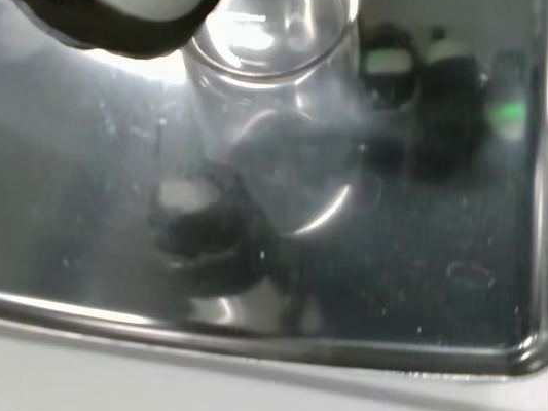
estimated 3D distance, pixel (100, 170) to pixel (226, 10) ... 0.05 m.
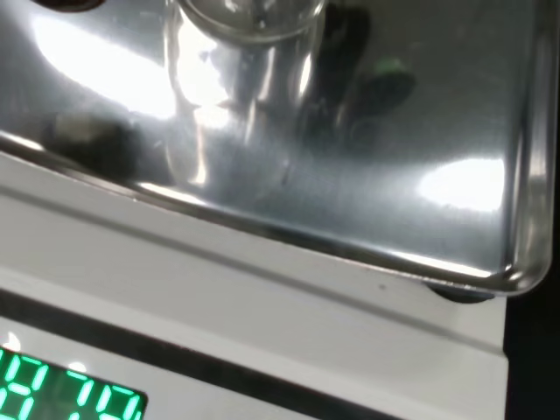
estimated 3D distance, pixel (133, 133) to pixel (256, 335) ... 0.06 m.
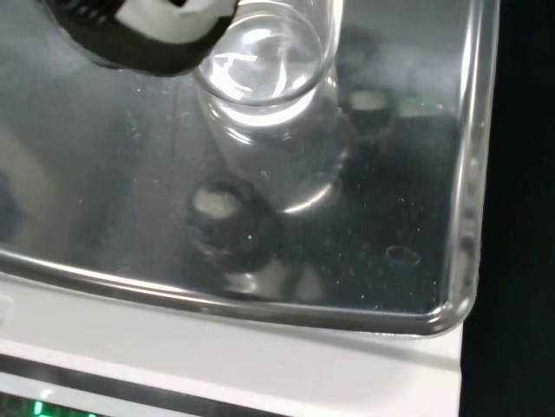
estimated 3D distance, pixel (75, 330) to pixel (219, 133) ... 0.08 m.
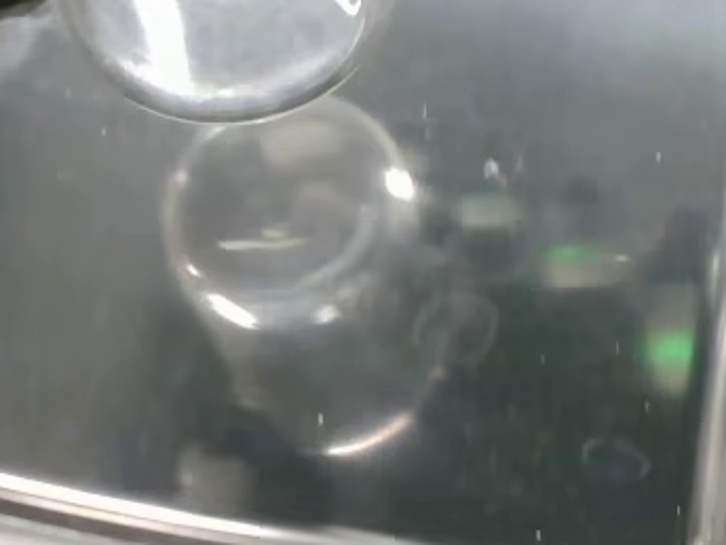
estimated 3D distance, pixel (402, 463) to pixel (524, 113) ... 0.06 m.
